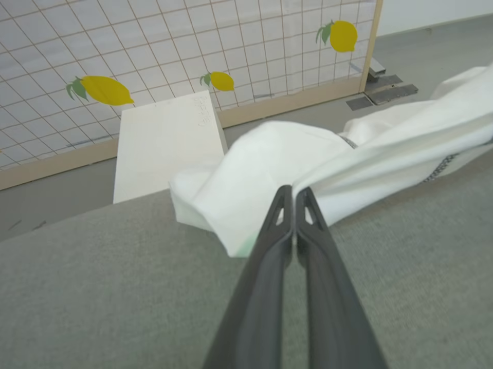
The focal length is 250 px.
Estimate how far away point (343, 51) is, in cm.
68.3
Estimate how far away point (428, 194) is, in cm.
18.7
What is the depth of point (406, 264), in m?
0.156
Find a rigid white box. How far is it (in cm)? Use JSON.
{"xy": [161, 143], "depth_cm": 54.5}
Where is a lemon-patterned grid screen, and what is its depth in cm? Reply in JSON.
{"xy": [161, 46], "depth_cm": 53.0}
